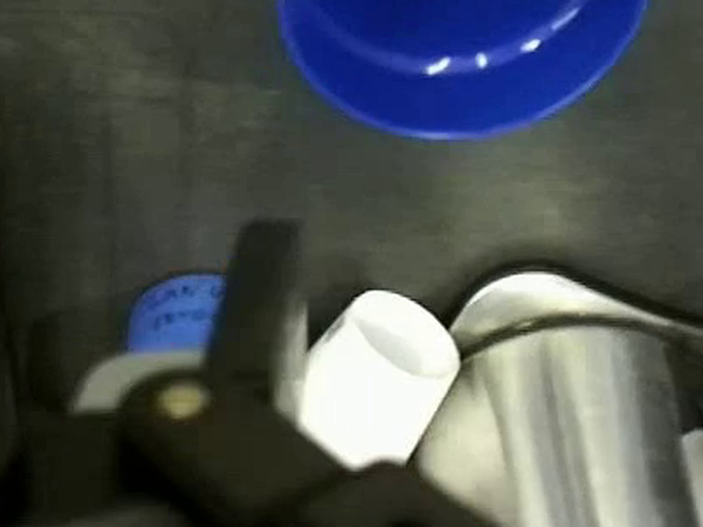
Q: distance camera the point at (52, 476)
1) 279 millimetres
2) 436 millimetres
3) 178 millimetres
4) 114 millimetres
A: 4) 114 millimetres
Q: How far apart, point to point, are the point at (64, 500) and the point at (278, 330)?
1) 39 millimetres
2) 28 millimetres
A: 2) 28 millimetres
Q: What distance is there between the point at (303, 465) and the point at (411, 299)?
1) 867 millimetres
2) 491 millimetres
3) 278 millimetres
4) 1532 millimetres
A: 2) 491 millimetres
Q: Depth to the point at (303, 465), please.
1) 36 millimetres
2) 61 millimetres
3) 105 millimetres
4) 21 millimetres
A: 3) 105 millimetres
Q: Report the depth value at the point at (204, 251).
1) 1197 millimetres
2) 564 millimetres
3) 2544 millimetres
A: 2) 564 millimetres
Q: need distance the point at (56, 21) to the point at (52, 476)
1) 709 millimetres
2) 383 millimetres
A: 2) 383 millimetres
